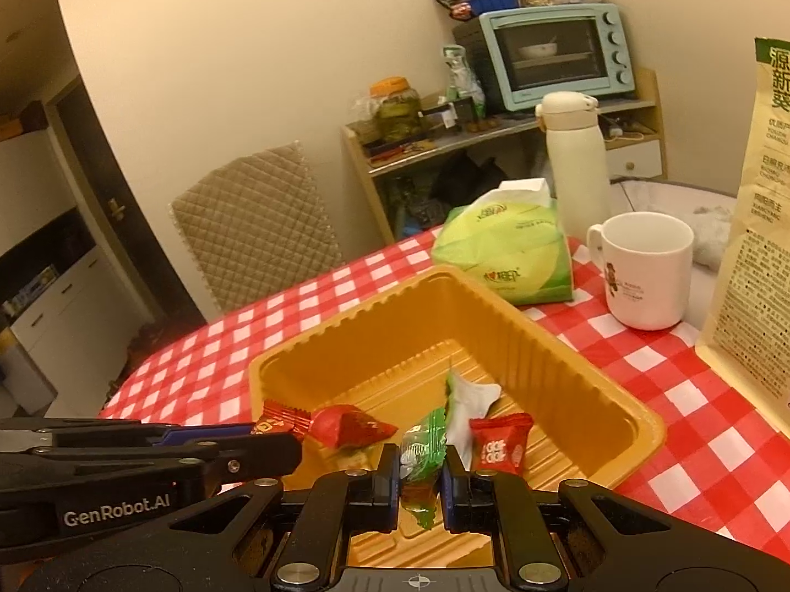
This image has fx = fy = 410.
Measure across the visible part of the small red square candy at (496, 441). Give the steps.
Actual size ≈ 3.8 cm
Opposite edges: (471, 439), (527, 444)
Apparent size = √((527 − 471)² + (444 − 439)²) = 56 px
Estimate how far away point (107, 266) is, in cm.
238.8
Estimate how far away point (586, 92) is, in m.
0.95
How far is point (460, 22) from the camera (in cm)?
100.5
